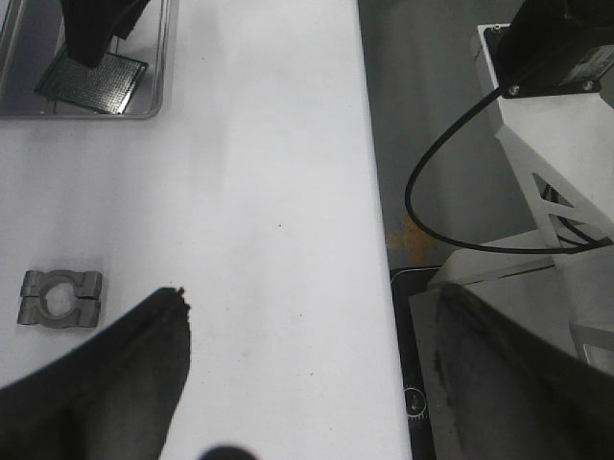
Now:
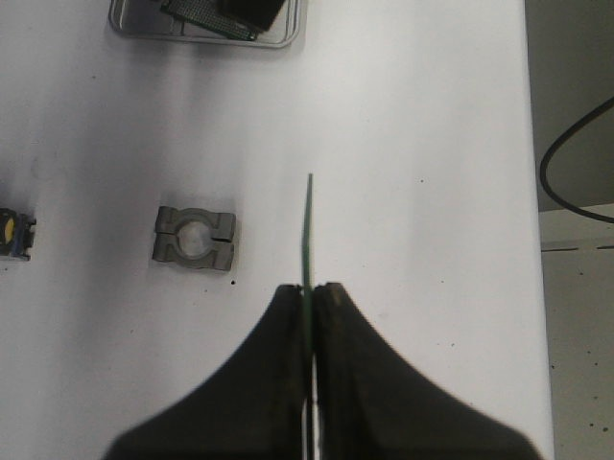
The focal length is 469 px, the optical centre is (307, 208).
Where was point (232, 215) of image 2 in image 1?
[97, 273]
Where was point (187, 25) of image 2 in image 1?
[59, 104]
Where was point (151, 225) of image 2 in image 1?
[17, 290]
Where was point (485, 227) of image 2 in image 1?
[337, 262]
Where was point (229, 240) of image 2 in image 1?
[94, 297]
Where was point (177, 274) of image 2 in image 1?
[43, 336]
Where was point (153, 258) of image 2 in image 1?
[19, 322]
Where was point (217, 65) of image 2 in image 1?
[87, 138]
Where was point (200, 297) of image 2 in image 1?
hidden
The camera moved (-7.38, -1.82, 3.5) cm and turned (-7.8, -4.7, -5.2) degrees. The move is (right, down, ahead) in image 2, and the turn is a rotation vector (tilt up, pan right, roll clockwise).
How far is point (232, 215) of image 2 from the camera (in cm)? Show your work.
Same point in image 1: (97, 273)
Lens distortion: small
Without the rotation = (97, 273) rotated by (7.8, 4.7, 5.2) degrees = (141, 191)
Shift in x = 141 - 232 = -91 px
Pixels from centre = 141 - 307 = -166 px
Depth = (focal length * move right - pixels from centre * move ahead) / shift = (469 * (-7.38) - (-166) * 3.5) / (-91) = (-3461.22 - (-581)) / (-91) = -2880.22 / (-91) = 31.7 cm
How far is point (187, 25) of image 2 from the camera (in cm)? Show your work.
Same point in image 1: (59, 104)
Lens distortion: small
Without the rotation = (59, 104) rotated by (7.8, 4.7, 5.2) degrees = (110, 19)
Shift in x = 110 - 187 = -77 px
Pixels from centre = 110 - 307 = -197 px
Depth = (focal length * move right - pixels from centre * move ahead) / shift = (469 * (-7.38) - (-197) * 3.5) / (-77) = (-3461.22 - (-689.5)) / (-77) = -2771.72 / (-77) = 36.0 cm
